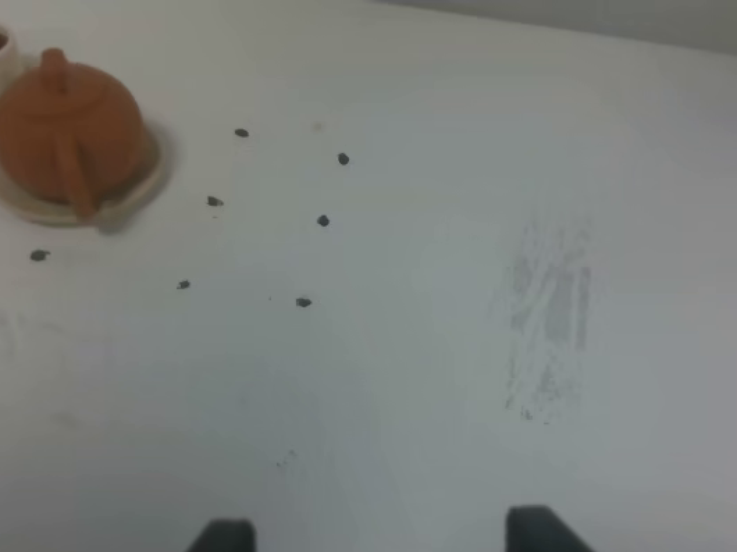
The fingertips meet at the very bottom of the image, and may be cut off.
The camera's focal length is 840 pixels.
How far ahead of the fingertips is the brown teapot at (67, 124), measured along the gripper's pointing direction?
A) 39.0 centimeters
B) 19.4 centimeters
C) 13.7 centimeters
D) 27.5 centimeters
A
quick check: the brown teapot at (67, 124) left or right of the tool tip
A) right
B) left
B
